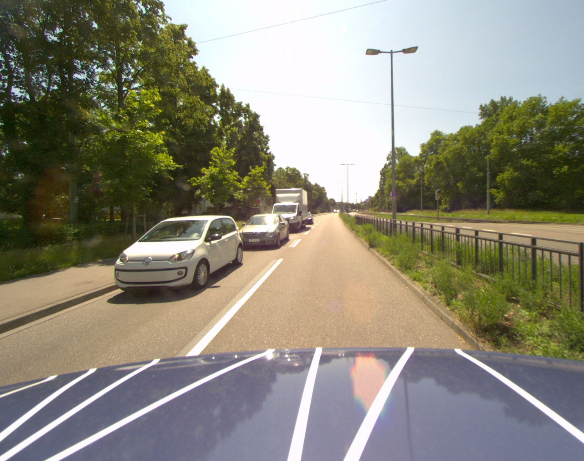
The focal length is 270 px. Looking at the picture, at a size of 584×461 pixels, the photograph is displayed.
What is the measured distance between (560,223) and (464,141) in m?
45.8

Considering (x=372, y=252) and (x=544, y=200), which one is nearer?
(x=372, y=252)

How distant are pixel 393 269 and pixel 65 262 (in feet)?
29.3

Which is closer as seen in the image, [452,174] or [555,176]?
[555,176]

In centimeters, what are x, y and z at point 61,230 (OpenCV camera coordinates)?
(-998, -6, 1307)

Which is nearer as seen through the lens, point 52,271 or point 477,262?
point 477,262

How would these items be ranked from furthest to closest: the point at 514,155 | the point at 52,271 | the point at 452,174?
the point at 452,174 > the point at 514,155 > the point at 52,271

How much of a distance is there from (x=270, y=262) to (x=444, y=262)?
5078mm

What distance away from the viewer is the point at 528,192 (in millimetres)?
47228

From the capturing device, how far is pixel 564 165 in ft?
136

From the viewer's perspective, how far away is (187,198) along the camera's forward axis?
25.4 m

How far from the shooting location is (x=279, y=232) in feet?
38.1

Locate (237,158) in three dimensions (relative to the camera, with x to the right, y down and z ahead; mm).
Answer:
(-7765, -10620, 40086)

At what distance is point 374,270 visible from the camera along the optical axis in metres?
7.18

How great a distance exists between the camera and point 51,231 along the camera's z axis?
12780 millimetres

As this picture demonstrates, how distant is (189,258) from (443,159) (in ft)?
234

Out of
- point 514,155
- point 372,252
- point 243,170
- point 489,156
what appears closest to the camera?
point 372,252

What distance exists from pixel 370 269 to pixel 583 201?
6321 centimetres

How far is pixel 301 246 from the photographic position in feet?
40.5

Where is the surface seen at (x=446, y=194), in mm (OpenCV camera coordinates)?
(38068, -8839, 62115)

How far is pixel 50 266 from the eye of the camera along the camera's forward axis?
25.8 ft

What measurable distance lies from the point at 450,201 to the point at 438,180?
5.66 meters

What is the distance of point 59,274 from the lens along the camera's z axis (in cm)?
769
